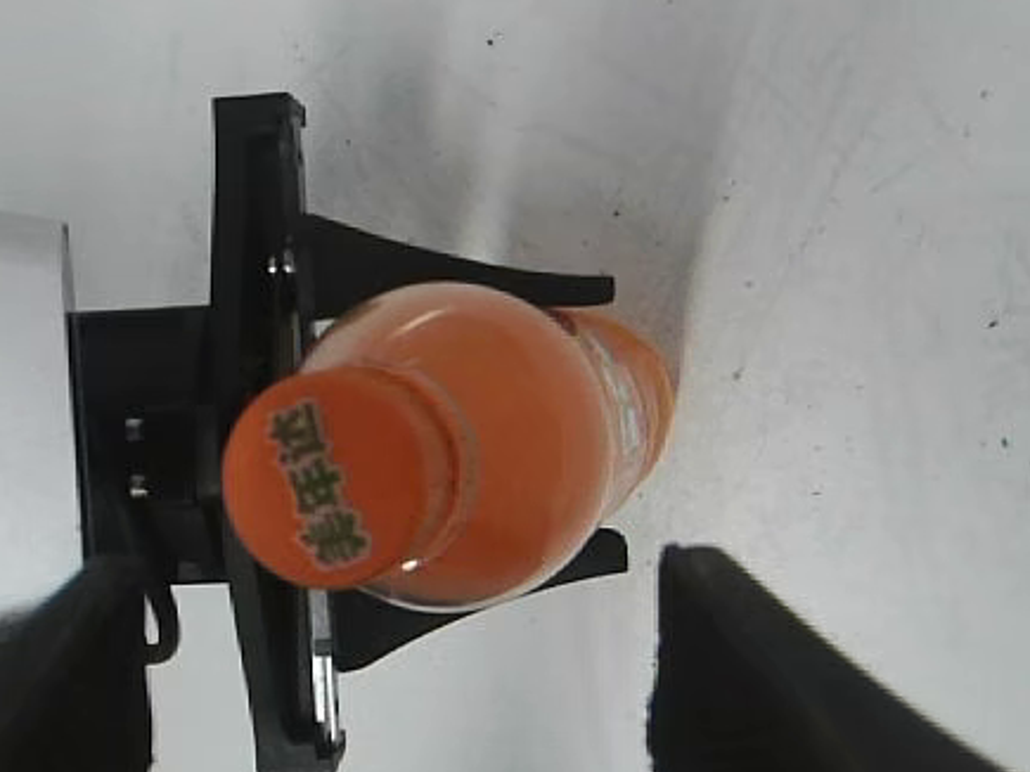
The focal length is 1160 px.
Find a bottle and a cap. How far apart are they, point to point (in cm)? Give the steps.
Bottle: pixel (443, 453), depth ≈ 15.4 cm
Cap: pixel (339, 477), depth ≈ 14.5 cm
Difference across the image ≈ 1.4 cm
Depth difference = 15.4 - 14.5 = 0.9 cm
Straight-line distance = sqrt(difference across the image^2 + depth difference^2) = sqrt(1.4^2 + 0.9^2) = 1.7 cm
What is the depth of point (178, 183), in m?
0.411
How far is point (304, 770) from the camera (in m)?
0.269
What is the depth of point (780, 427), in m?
0.358
